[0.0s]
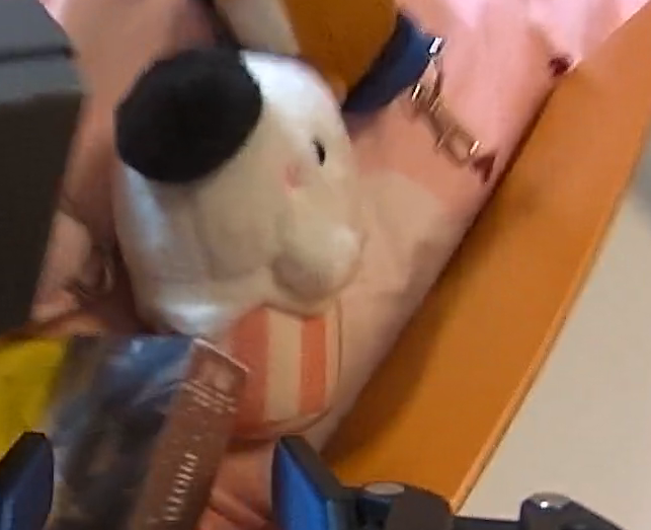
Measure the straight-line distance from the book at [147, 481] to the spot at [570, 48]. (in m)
About 0.290 m
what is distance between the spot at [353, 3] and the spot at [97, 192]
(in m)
About 0.099 m
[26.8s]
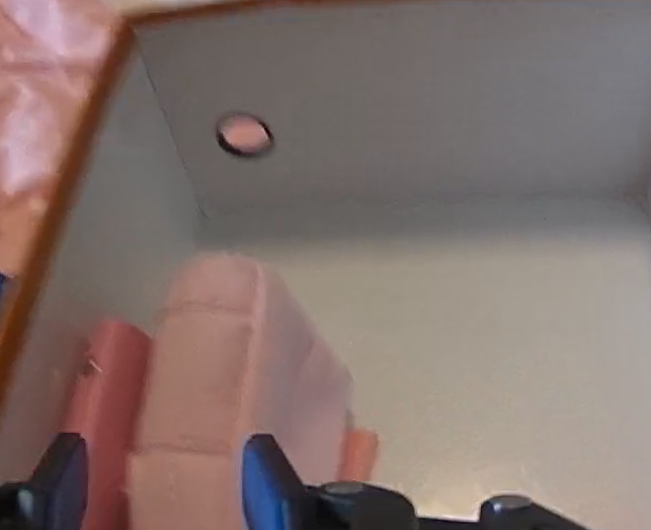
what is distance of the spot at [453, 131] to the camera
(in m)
About 0.315 m
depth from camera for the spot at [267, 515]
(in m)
About 0.100 m
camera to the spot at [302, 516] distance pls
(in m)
About 0.096 m
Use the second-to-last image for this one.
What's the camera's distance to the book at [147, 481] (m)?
About 0.139 m
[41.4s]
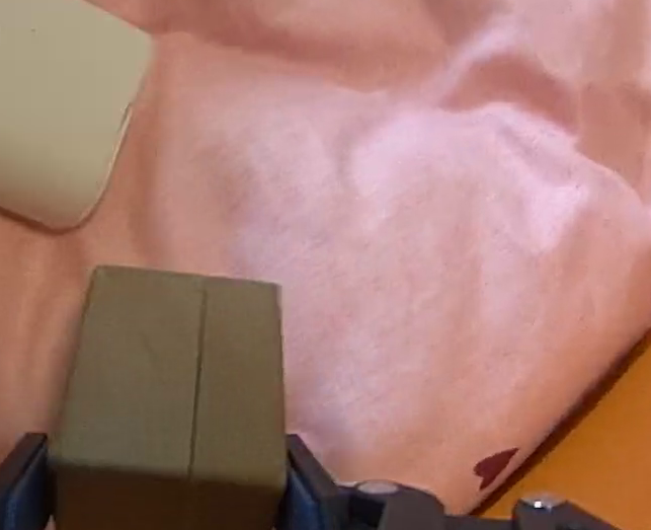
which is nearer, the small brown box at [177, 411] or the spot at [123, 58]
The small brown box at [177, 411]
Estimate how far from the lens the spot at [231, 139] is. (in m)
About 0.197 m
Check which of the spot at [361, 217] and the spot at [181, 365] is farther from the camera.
The spot at [361, 217]
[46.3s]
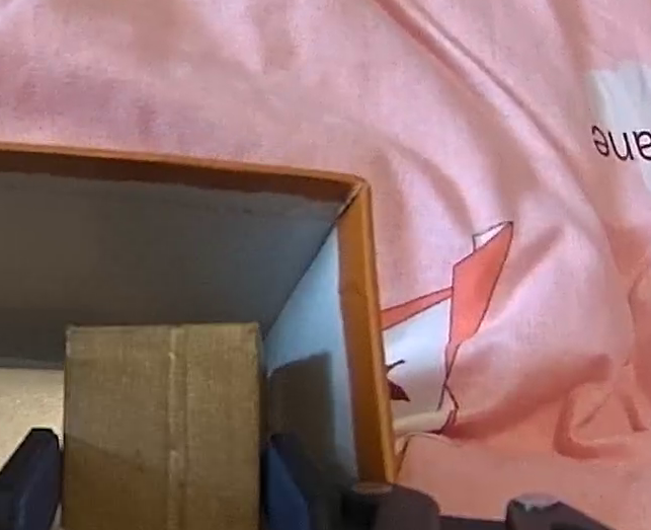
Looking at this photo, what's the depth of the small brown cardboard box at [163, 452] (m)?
About 0.118 m
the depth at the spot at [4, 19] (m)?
About 0.249 m
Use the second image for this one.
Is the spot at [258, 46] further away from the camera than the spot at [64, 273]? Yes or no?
Yes
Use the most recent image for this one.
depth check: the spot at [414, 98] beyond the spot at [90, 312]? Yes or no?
Yes
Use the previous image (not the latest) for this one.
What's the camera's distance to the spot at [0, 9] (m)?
About 0.158 m
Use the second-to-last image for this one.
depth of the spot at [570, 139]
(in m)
About 0.223 m
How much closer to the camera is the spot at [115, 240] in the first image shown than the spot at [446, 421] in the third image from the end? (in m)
0.068 m
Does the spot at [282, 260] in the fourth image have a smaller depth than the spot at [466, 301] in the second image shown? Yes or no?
Yes
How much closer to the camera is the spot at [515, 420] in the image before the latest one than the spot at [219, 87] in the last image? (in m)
0.084 m
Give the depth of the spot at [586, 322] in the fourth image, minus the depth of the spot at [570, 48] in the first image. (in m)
-0.054 m
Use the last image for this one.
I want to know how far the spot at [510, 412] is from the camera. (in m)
About 0.271 m
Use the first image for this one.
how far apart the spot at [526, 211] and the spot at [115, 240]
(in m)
About 0.136 m
